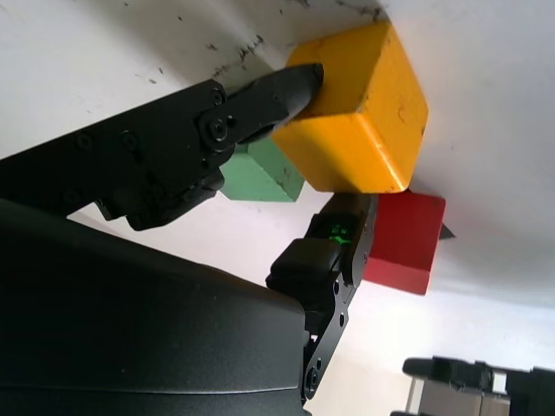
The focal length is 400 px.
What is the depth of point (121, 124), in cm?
8.1
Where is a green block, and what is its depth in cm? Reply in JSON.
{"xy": [259, 173], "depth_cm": 19.9}
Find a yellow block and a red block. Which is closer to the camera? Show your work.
Yellow block: at (354, 141), depth ≈ 14.5 cm
Red block: at (410, 217), depth ≈ 23.6 cm
Depths: 14.5 < 23.6
Closer: yellow block
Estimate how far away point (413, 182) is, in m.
0.235
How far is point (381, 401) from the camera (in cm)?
102.1
